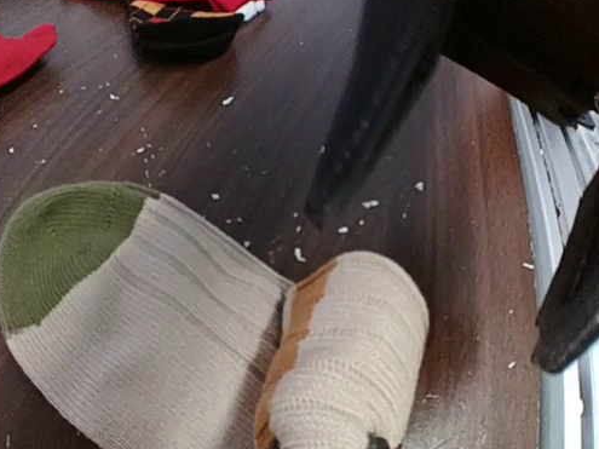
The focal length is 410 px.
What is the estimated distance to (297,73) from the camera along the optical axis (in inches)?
10.09

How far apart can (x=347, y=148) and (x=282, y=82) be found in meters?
0.182

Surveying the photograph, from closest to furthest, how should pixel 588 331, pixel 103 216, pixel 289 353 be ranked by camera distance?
pixel 588 331 < pixel 289 353 < pixel 103 216

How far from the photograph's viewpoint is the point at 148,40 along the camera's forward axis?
0.763 feet

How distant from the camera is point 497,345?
14.7cm

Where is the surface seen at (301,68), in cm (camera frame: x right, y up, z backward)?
(0.1, 10.5, -26.1)

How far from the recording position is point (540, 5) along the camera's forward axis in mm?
78

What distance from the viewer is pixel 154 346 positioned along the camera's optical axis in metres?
0.121

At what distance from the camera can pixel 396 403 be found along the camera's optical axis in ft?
0.280

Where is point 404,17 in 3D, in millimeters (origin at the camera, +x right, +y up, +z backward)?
(19, 40, -69)

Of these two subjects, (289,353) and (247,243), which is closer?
(289,353)

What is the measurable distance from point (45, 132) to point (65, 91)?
4.1 centimetres

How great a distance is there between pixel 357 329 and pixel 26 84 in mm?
260

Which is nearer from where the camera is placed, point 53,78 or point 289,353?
point 289,353

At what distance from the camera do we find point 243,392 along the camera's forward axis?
0.116 m

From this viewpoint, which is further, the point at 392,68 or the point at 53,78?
the point at 53,78

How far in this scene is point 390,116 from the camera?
78 millimetres

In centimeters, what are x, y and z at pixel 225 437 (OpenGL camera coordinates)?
(-2.2, -6.2, -10.7)

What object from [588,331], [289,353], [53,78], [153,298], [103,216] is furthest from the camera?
[53,78]

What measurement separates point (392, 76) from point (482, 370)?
0.119m

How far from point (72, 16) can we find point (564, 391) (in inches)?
17.00

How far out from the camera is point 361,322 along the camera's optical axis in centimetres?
9.5

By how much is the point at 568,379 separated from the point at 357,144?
0.145 meters
